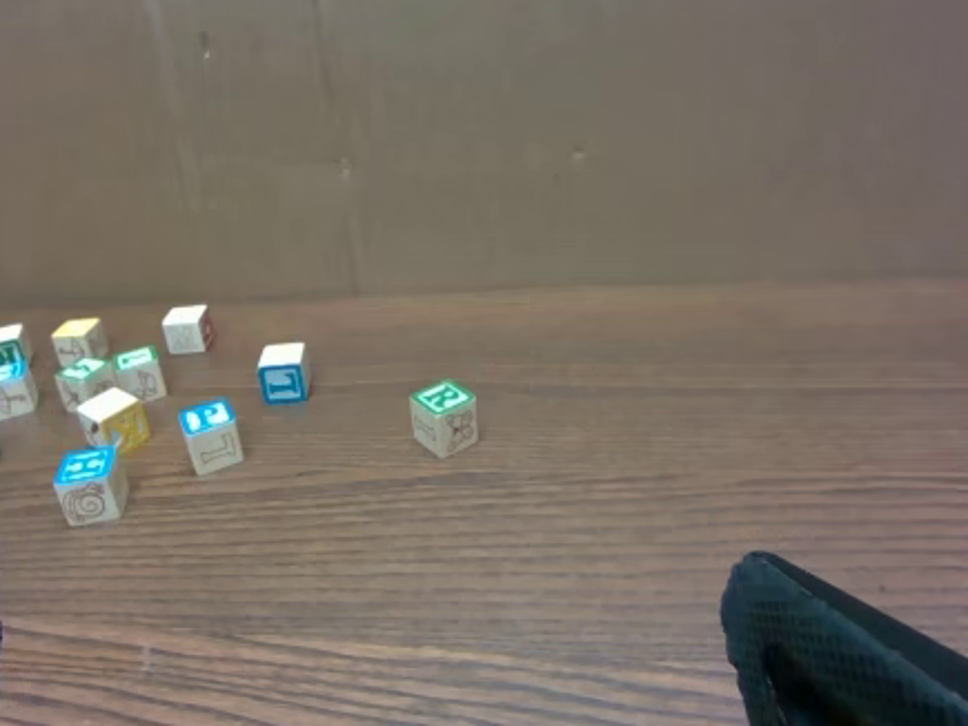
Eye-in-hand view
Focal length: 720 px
Which way would a fan aimed from the green-faced cube at pixel (x=443, y=404) at the blue-faced cube at pixel (x=92, y=484) push the air, left or right as seen by the camera?
left
After the blue-faced cube at pixel (x=92, y=484) and the green-faced cube at pixel (x=443, y=404) trade places, the blue-faced cube at pixel (x=92, y=484) ends up on which side of where it started in the image, right or left?
right
